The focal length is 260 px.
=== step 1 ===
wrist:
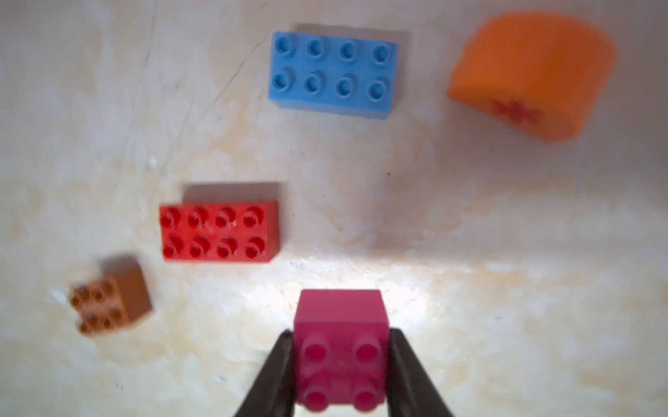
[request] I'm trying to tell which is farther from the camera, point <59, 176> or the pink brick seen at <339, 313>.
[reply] Of point <59, 176> and the pink brick seen at <339, 313>, the more remote from the camera is point <59, 176>.
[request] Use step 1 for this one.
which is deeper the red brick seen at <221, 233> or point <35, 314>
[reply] Of the pair the red brick seen at <221, 233> and point <35, 314>, the one farther out is point <35, 314>.
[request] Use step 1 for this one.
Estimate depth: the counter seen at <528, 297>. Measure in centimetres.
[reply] The camera is separated from the counter seen at <528, 297> by 16 cm.
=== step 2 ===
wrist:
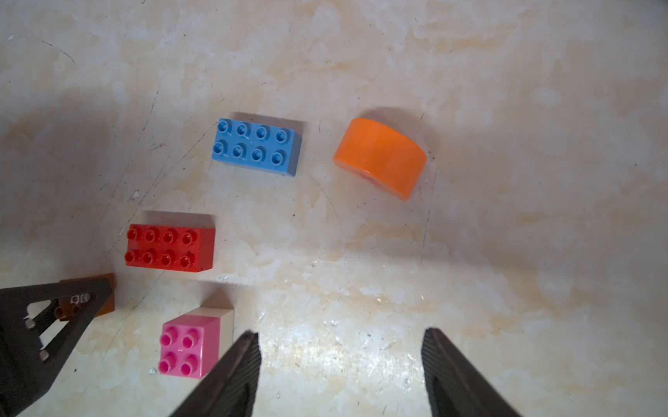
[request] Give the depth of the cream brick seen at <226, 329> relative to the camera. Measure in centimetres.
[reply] The range from the camera to the cream brick seen at <226, 329> is 21 cm.
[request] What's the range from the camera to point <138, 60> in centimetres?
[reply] From the viewpoint of this photo, point <138, 60> is 25 cm away.
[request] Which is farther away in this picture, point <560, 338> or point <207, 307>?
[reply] Between point <560, 338> and point <207, 307>, the object deeper in the scene is point <207, 307>.
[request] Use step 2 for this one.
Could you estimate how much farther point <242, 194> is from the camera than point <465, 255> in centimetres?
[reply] Along the optical axis, point <242, 194> is offset behind point <465, 255> by 3 cm.
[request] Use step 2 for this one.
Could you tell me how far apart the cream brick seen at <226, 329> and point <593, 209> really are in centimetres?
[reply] The distance separating the cream brick seen at <226, 329> and point <593, 209> is roughly 28 cm.
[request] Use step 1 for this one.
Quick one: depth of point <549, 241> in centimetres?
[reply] The camera is separated from point <549, 241> by 16 cm.
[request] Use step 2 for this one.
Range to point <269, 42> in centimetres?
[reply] The z-distance from the camera to point <269, 42> is 23 cm.
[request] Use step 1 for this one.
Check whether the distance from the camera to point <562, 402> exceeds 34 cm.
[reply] no
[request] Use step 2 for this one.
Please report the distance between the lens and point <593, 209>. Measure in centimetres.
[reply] Relative to the camera, point <593, 209> sits at a depth of 18 cm.
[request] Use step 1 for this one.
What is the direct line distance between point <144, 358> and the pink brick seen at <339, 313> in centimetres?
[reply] The 3D distance between point <144, 358> and the pink brick seen at <339, 313> comes to 18 cm.
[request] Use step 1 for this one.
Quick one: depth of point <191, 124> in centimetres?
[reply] The z-distance from the camera to point <191, 124> is 17 cm.
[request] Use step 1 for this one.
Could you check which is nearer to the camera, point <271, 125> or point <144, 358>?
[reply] Depth-wise, of point <271, 125> and point <144, 358>, the nearer is point <271, 125>.
